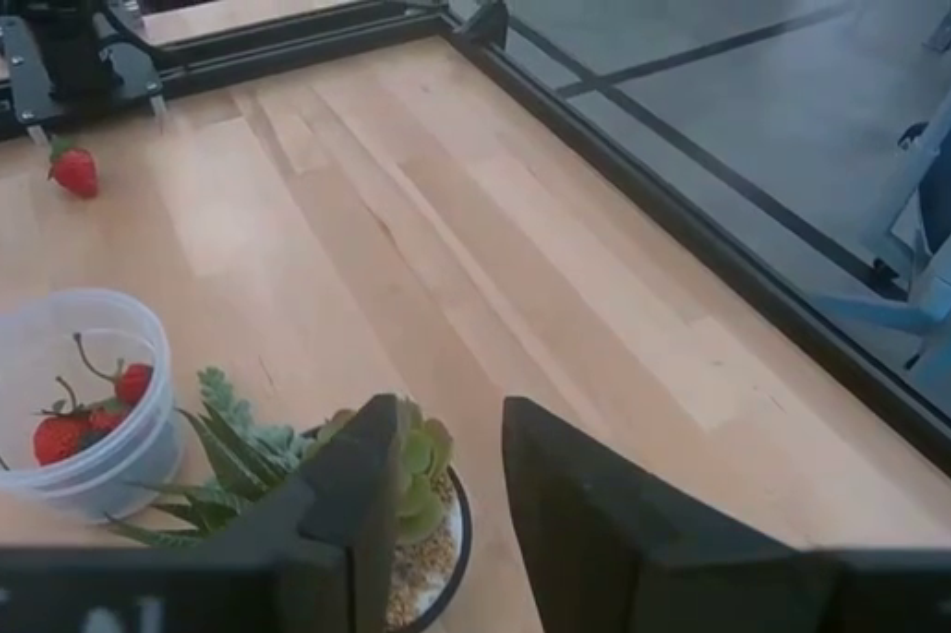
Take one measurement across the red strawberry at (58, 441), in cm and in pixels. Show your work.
Physical size ~ 2.6 cm
Edge pixels: (34, 441), (82, 441)
Apparent size = 82 - 34 = 48 px
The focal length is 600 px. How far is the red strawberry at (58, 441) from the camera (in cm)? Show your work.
Distance = focal length * physical size / apparent size = 600 * 2.6 / 48 = 32.5 cm
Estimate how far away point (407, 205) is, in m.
0.476
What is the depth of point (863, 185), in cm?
202.4
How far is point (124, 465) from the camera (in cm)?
27.4
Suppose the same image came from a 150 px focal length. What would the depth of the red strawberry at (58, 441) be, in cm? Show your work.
Distance = focal length * physical size / apparent size = 150 * 2.6 / 48 = 8.1 cm
